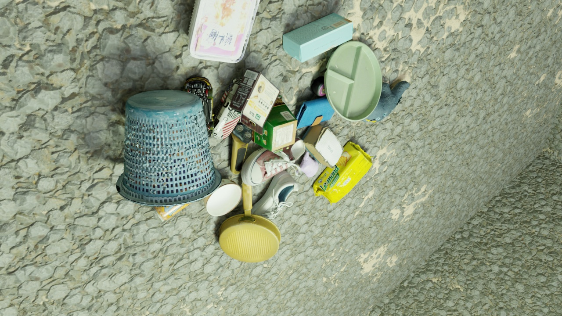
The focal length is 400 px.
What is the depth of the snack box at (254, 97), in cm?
97.9
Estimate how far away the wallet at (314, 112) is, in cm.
119.3
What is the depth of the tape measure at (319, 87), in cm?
116.1
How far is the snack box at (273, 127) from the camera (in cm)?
108.5
